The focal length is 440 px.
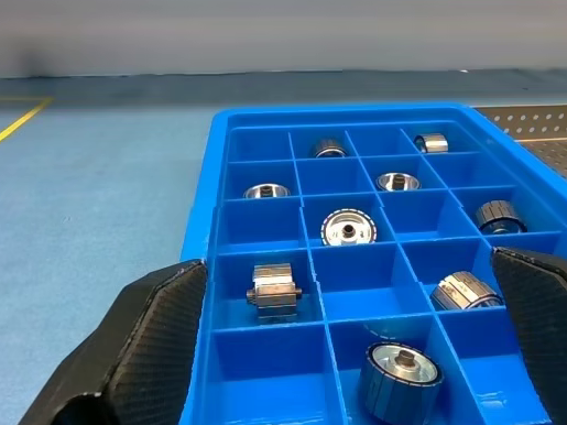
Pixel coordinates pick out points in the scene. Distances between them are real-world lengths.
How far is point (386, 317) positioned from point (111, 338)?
0.17 meters

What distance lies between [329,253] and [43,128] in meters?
0.47

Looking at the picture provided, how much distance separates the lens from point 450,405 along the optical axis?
19.6 cm

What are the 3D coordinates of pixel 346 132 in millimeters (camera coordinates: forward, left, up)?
(400, -59, 75)

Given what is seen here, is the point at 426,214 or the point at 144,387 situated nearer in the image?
the point at 144,387

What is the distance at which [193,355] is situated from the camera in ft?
0.30

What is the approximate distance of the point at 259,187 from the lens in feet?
1.12

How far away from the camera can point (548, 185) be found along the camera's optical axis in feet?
0.91

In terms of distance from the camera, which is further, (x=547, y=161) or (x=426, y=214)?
(x=547, y=161)

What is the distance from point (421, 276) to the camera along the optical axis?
0.917 ft

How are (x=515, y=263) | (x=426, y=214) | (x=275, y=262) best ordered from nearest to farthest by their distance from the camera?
(x=515, y=263) → (x=275, y=262) → (x=426, y=214)

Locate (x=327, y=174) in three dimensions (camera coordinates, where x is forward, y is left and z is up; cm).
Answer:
(36.8, -3.8, 3.3)

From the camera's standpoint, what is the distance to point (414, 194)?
1.038ft

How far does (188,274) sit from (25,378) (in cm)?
20.7

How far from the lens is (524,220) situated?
0.973 ft

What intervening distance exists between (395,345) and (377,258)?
0.236 ft

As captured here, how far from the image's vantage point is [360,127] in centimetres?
41.4

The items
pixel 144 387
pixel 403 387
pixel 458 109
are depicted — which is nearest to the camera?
pixel 144 387

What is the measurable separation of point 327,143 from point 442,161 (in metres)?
0.10

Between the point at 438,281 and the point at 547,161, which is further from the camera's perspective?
the point at 547,161

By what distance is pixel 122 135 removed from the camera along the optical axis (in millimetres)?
536

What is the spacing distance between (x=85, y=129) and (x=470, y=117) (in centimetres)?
46.0

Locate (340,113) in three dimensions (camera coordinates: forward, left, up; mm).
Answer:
(412, -55, 95)
